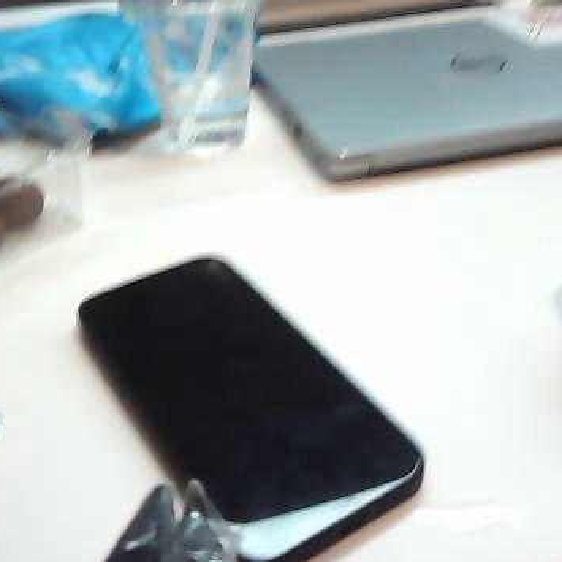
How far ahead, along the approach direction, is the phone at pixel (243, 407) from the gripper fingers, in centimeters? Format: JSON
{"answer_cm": 14.9}
